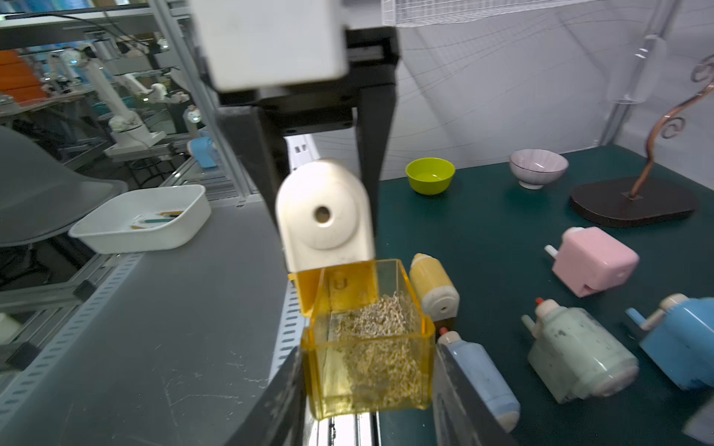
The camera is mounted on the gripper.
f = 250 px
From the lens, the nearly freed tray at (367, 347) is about 9 cm away.
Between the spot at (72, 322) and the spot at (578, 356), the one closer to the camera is the spot at (578, 356).
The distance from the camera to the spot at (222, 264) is 49 cm.
